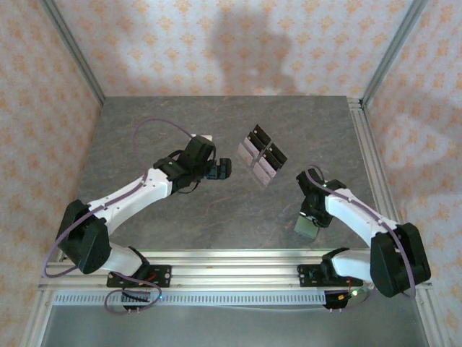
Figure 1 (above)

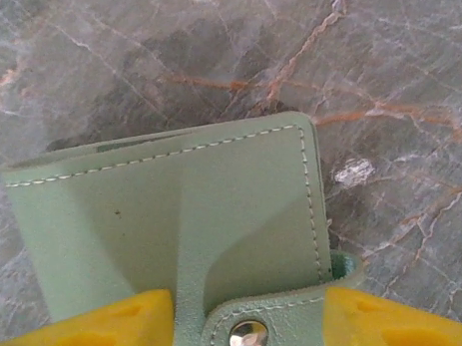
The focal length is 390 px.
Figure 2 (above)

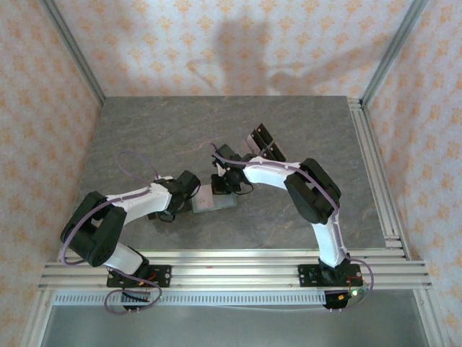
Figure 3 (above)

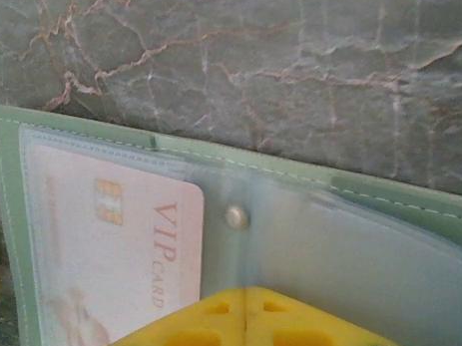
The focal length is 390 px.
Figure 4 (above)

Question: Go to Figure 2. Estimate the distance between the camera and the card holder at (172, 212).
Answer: 3.5 inches

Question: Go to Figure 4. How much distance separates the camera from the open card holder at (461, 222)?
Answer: 2.8 inches

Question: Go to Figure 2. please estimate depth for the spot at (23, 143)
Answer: 4.1 inches

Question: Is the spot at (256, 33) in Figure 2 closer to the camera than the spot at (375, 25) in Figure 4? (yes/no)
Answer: no

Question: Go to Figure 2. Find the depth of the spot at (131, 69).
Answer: 4.0 inches

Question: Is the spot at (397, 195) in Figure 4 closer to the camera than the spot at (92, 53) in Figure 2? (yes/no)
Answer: yes

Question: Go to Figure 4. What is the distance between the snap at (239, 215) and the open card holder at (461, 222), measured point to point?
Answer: 1.8 inches

